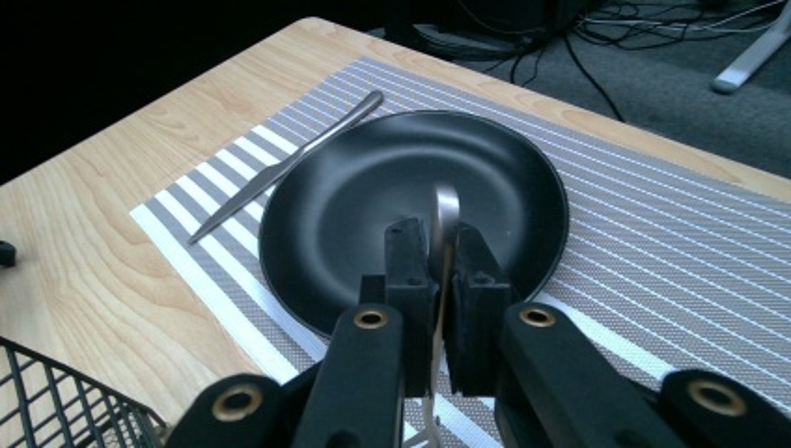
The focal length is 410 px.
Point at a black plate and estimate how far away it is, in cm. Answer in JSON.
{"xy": [359, 187], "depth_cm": 32.3}
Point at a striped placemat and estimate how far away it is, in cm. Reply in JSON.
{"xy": [668, 284], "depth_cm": 24.2}
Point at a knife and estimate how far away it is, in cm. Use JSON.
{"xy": [265, 176], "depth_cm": 36.1}
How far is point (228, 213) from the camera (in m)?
0.340
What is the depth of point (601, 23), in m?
1.566
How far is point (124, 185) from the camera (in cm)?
39.3
